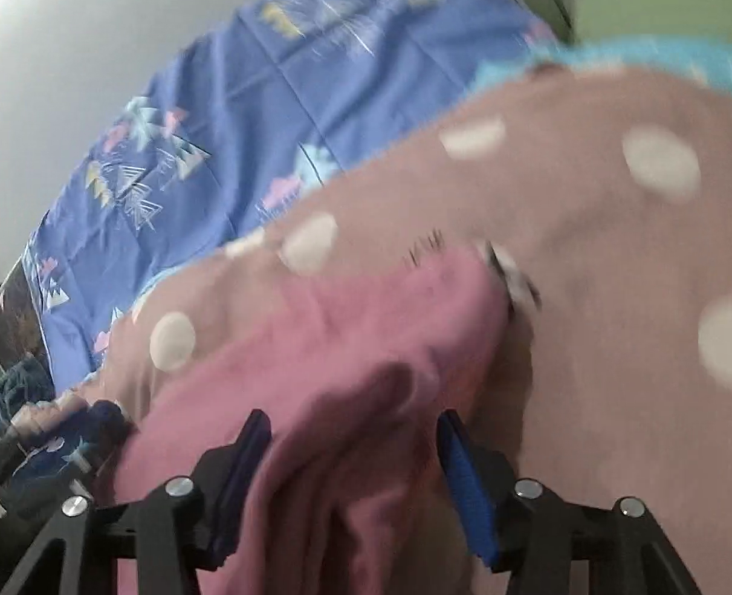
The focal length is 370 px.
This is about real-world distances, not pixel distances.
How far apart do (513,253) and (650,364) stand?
4.95 inches

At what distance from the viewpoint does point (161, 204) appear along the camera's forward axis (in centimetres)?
70.9

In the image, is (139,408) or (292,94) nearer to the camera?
(139,408)

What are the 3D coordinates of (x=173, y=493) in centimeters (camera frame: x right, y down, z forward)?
(-4.3, 4.4, 6.7)

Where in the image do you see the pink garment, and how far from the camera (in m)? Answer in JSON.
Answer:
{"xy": [350, 331], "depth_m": 0.236}

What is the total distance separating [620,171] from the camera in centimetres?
22.6

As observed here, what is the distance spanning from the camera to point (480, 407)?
0.553ft

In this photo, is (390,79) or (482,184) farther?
(390,79)

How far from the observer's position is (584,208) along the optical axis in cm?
22.7

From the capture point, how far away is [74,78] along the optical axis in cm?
66.5

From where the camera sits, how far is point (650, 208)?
199 millimetres

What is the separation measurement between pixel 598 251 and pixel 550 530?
197mm

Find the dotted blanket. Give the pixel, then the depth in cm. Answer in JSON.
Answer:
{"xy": [622, 276], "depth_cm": 18.2}

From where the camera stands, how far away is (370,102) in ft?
2.026

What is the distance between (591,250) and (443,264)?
0.330ft

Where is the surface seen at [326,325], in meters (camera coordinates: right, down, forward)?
(-0.027, 0.019, 0.256)

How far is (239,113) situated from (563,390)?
74.5 centimetres

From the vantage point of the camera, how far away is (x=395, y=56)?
594mm

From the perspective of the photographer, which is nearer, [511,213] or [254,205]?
[511,213]
